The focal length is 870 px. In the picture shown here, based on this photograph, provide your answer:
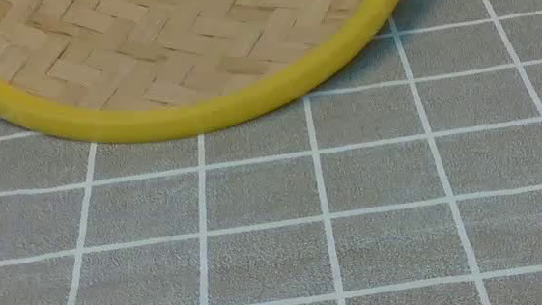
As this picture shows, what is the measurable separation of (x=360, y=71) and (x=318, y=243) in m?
0.109

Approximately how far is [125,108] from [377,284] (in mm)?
150

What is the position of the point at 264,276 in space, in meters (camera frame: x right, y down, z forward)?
(-0.002, 0.044, 0.309)

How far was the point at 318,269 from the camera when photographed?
0.309m

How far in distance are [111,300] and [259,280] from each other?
2.08 inches

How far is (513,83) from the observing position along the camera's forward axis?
379 millimetres

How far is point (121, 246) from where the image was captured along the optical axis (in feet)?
1.077

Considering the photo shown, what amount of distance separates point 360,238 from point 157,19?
171 mm

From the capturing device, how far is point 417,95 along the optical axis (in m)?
0.381

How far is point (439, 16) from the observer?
16.73 inches

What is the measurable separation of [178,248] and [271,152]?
0.062m

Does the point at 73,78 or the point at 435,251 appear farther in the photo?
the point at 73,78

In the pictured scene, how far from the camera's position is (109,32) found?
42.6cm

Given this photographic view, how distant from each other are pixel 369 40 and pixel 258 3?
6.2 cm

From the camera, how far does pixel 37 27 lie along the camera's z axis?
16.94 inches

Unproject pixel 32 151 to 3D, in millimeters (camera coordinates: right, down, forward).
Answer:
(-104, -1, 381)

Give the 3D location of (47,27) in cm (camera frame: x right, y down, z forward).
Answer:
(-10.9, -6.1, 43.0)

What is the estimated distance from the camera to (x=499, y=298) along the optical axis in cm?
29.1

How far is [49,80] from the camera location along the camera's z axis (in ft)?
1.335
